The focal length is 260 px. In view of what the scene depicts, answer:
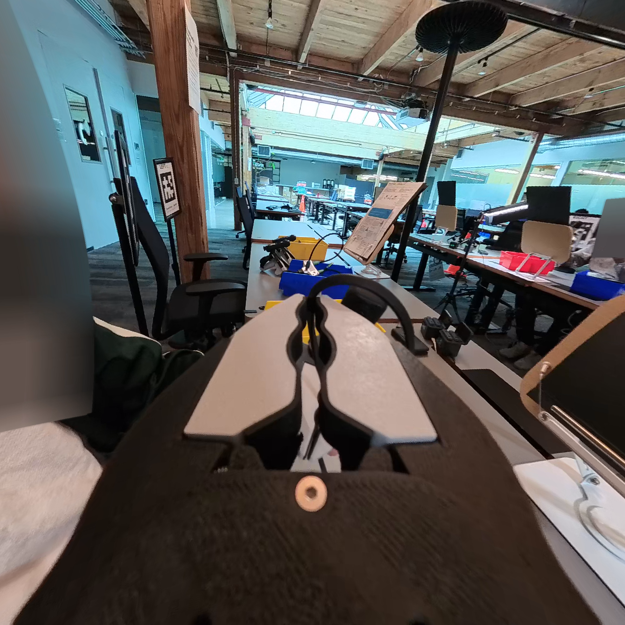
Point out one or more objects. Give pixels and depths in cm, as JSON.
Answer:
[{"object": "blue bin", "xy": [304, 280], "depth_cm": 101.0}, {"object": "office chair", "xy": [202, 304], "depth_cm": 113.1}]

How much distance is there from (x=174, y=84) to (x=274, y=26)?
439.1 cm

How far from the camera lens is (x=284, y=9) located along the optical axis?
150.43 inches

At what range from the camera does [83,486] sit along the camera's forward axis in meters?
0.30

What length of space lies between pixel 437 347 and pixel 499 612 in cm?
86.7

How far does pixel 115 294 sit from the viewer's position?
2.61m

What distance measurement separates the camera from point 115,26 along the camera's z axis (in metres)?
3.73

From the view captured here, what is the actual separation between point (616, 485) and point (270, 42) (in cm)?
679.4

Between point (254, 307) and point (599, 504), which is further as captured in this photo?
point (254, 307)

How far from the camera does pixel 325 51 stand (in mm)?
4795

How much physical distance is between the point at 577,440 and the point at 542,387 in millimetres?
83

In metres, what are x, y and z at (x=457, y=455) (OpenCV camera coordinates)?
(0.034, 0.033, 0.061)

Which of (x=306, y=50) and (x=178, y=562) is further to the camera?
(x=306, y=50)

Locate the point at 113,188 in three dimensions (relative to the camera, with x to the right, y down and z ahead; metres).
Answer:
(-3.242, -2.014, 4.264)

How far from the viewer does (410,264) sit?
4.98 meters

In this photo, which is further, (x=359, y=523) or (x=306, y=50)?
(x=306, y=50)

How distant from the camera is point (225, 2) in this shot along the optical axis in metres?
3.39

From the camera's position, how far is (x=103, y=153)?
4007 mm
